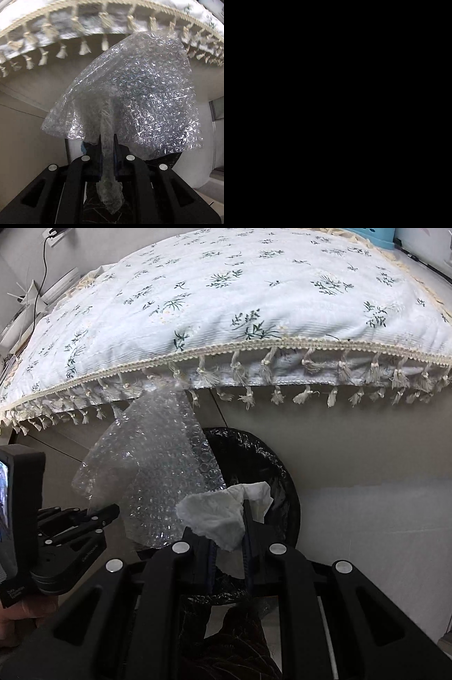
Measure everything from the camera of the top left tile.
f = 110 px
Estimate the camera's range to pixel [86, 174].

2.5 in.

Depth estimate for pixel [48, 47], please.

4.1 in.

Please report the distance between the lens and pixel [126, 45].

4.0 in.

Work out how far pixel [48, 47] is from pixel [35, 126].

16.5 in.

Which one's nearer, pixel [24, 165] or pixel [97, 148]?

Pixel [97, 148].

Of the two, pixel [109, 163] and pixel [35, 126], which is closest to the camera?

Pixel [109, 163].

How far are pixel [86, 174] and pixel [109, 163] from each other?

1.4 in.

